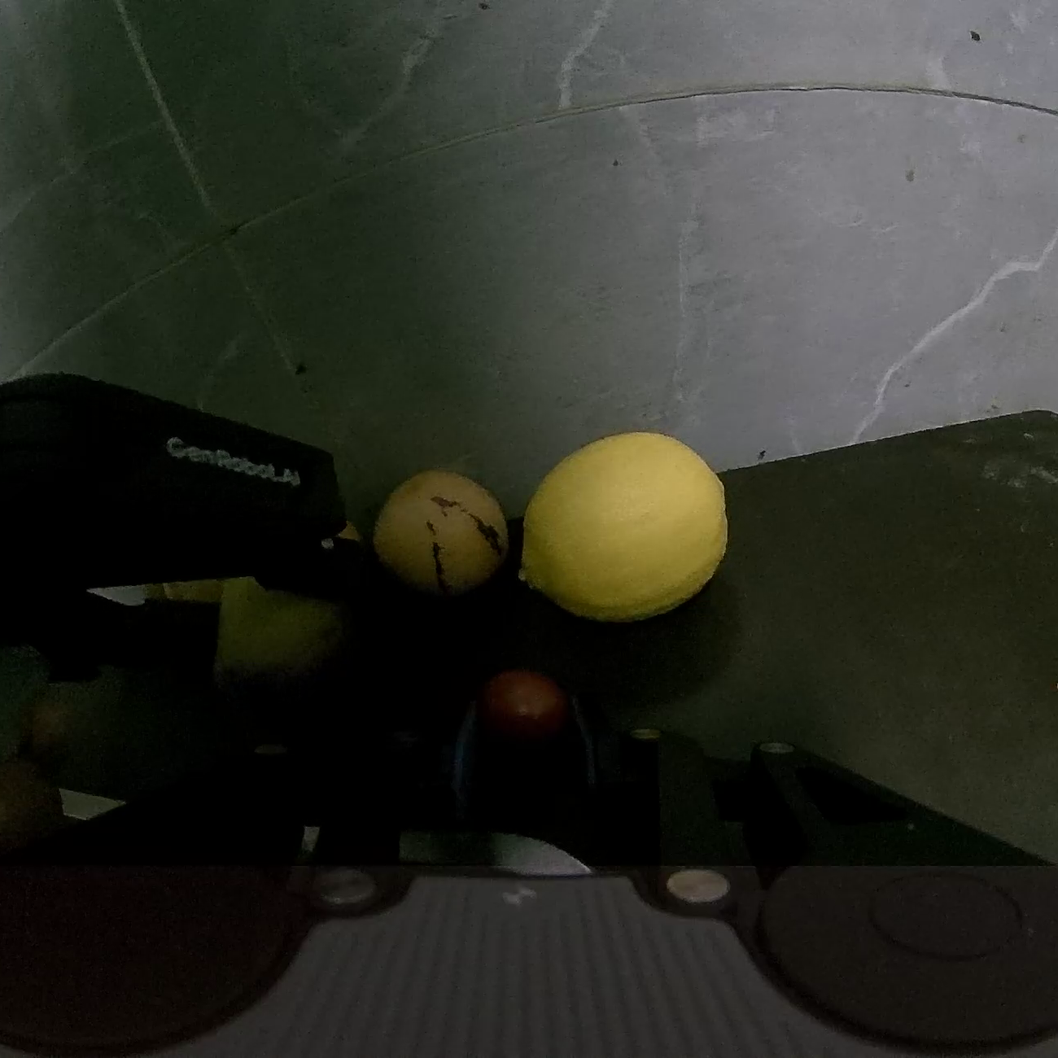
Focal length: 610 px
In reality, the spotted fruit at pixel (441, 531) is 46 millimetres wide.
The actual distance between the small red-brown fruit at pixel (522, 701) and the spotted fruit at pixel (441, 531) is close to 82 millimetres.
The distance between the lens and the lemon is 163 millimetres.
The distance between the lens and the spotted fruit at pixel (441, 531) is 197 millimetres.
